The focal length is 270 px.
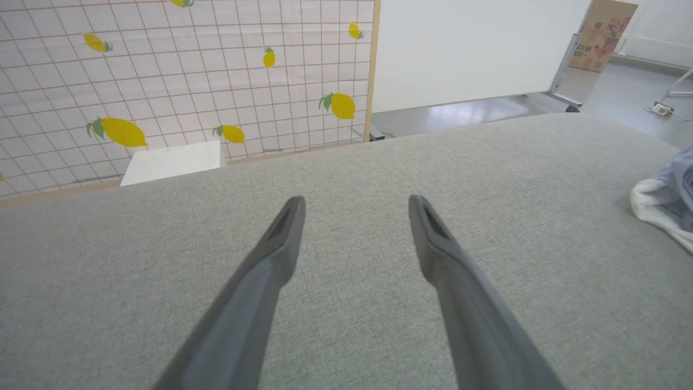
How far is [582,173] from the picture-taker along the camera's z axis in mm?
302

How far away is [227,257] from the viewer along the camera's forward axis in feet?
0.644

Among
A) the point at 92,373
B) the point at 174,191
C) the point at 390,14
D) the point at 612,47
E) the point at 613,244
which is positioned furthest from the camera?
the point at 612,47

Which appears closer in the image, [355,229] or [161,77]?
[355,229]

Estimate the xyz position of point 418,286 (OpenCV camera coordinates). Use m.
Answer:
(0.050, 0.069, 0.181)

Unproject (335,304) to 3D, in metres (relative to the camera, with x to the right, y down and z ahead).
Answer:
(-0.007, 0.076, 0.169)

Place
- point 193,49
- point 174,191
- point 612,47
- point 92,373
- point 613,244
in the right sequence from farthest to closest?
point 612,47 > point 193,49 > point 174,191 > point 613,244 > point 92,373

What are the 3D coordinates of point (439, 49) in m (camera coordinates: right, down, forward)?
(0.367, -0.539, 1.030)

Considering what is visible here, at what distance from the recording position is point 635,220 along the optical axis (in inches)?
9.43

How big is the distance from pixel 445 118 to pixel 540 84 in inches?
23.37

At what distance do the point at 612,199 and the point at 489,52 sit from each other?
1.100 metres

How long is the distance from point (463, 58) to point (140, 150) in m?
1.206

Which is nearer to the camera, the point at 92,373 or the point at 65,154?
the point at 92,373

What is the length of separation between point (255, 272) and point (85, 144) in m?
0.871

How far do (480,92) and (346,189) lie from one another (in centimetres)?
125.1

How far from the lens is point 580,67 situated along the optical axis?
2.119 m

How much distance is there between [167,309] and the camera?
6.46 inches

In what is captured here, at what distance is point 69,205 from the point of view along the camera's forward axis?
9.92 inches

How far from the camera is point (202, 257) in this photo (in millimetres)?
196

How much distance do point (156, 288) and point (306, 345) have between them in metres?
0.111

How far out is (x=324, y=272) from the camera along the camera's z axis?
0.188m

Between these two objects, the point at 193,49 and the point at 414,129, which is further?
the point at 414,129

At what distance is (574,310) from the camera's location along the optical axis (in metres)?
0.170
